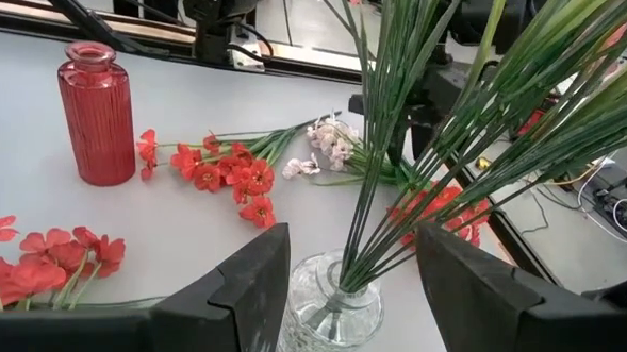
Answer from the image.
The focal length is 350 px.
Prompt: Compute the depth of point (37, 139) in camera coordinates. [centimeters]
Response: 36.9 cm.

Prompt: Could you estimate how far point (72, 287) is from the camera? [centimeters]
Response: 26.2 cm.

Prompt: Tell me the distance between the camera and point (561, 335). [centimeters]
Response: 5.0 cm.

Prompt: What's farther from the viewpoint: point (121, 166) or point (68, 285)?
Response: Point (121, 166).

Prompt: Say which is more distant from the camera: point (454, 311) or point (408, 305).
Response: Point (408, 305).

